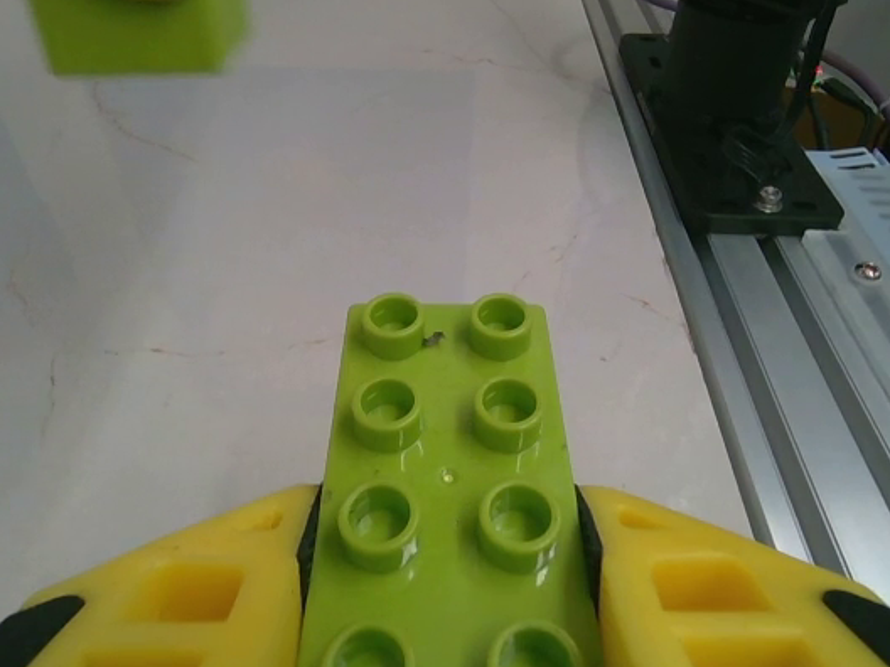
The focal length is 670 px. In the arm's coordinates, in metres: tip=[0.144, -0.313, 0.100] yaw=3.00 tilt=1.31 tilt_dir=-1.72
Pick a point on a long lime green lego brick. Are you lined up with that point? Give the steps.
Long lime green lego brick: pixel (442, 467)
Where the gripper would land if lowered straight down: (453, 526)
Offset right in the image ≈ -0.001 m
Offset up in the image ≈ 0.000 m
Image right, in the arm's axes = (cos(yaw), sin(yaw)) = (cos(3.00), sin(3.00)) = (-0.990, 0.141)
Image up, in the arm's axes = (-sin(yaw), cos(yaw)) = (-0.141, -0.990)
Move = offset right × image right + offset up × image up = -0.001 × (-0.990, 0.141) + 0.000 × (-0.141, -0.990) = (0.001, 0.000) m
Goal = tip + move = (0.144, -0.313) + (0.001, 0.000) = (0.145, -0.313) m
Length of the move = √(0.001² + 0.000²) = 0.001 m
Lined up (within 0.02 m)? 0.001 < 0.02, so yes
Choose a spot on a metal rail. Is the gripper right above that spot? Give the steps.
Metal rail: pixel (847, 366)
Where the gripper would land if lowered straight down: (453, 526)
Offset right in the image ≈ 0.146 m
Offset up in the image ≈ 0.113 m
Image right, in the arm's axes = (cos(yaw), sin(yaw)) = (cos(3.00), sin(3.00)) = (-0.990, 0.141)
Image up, in the arm's axes = (-sin(yaw), cos(yaw)) = (-0.141, -0.990)
Move = offset right × image right + offset up × image up = 0.146 × (-0.990, 0.141) + 0.113 × (-0.141, -0.990) = (-0.160, -0.091) m
Goal = tip + move = (0.144, -0.313) + (-0.160, -0.091) = (-0.016, -0.404) m
Length of the move = √((-0.160)² + (-0.091)²) = 0.184 m
Lined up (within 0.02 m)? 0.184 ≥ 0.02, so no
